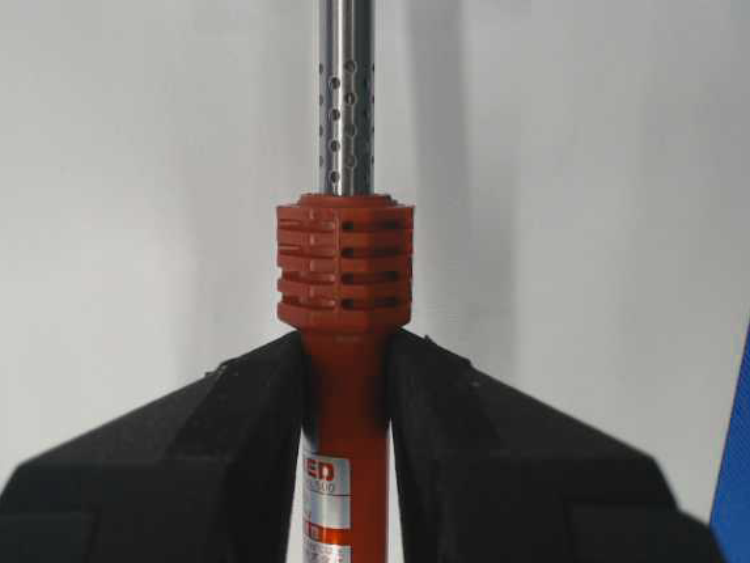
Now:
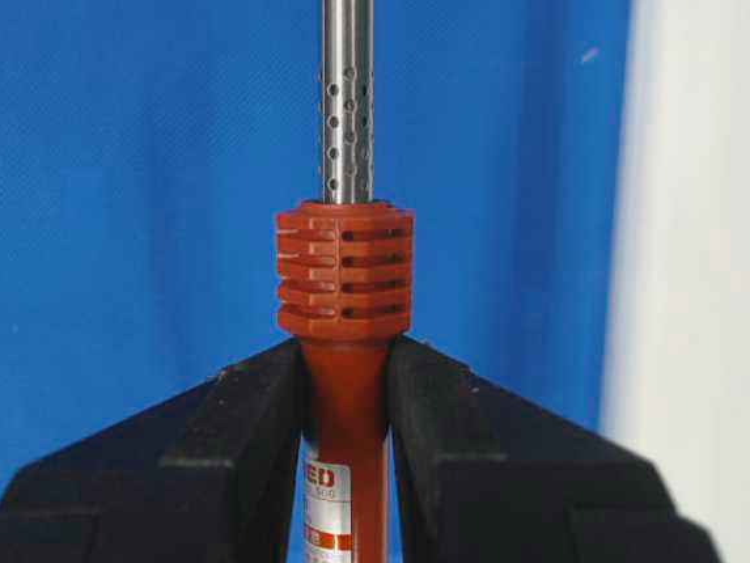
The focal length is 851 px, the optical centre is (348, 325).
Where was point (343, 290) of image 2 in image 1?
moved
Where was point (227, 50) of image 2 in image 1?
out of view
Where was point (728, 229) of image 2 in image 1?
out of view
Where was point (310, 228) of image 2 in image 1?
moved
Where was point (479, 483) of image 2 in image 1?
on the gripper
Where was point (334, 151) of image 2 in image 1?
moved
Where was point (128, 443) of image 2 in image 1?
on the gripper
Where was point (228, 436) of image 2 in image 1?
on the gripper
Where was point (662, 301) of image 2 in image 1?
out of view
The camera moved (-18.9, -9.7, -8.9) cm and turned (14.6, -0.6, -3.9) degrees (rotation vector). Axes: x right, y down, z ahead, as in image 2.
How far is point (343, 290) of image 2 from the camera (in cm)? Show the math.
In image 1: it moved, so can't triangulate
Estimated depth ≈ 14.7 cm
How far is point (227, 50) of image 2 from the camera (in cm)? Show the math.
In image 1: out of view, so can't triangulate
Estimated depth ≈ 23.2 cm
